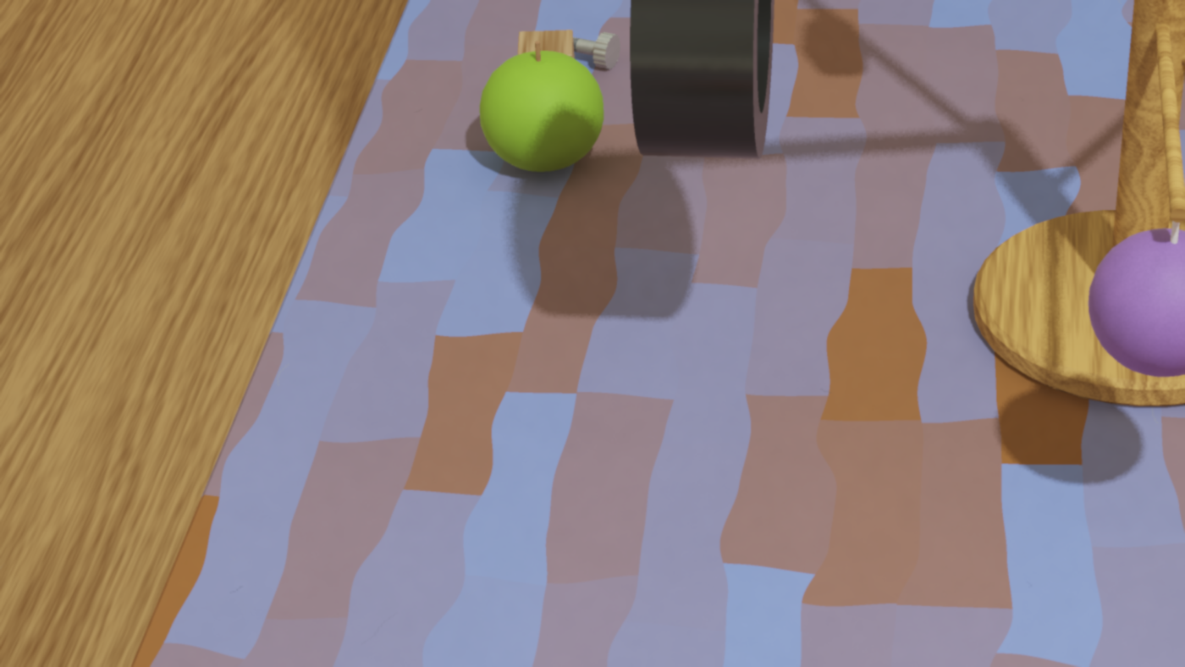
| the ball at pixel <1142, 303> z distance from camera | 3.0 feet |
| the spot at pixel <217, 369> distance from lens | 7.6 feet |
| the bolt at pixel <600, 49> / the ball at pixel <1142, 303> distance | 1.6 feet |
